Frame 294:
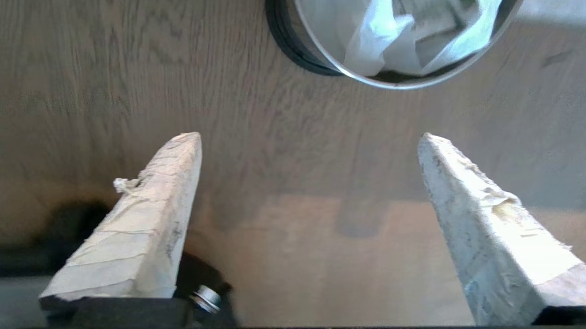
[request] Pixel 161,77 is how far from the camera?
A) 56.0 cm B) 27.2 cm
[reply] A)
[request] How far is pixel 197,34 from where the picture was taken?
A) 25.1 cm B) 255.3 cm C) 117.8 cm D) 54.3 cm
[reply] D)
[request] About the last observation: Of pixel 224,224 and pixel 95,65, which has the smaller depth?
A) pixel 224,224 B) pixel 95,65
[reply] B)
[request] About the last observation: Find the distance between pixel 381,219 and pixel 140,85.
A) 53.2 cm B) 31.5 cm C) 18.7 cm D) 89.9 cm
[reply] A)
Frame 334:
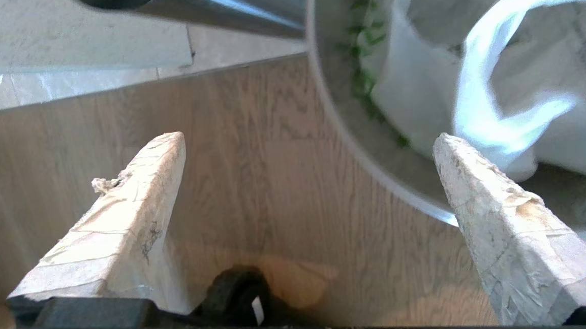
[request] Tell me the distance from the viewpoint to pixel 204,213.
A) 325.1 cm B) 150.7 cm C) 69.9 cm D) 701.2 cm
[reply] C)
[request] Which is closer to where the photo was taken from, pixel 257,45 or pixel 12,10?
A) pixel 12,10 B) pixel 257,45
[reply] A)
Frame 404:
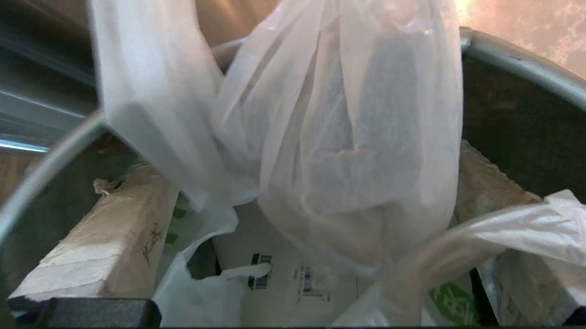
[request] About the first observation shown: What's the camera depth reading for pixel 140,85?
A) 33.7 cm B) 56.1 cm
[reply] B)
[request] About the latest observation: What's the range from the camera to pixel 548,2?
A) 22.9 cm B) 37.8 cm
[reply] B)
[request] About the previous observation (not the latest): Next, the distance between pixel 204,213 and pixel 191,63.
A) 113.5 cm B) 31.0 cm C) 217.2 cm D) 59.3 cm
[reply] B)
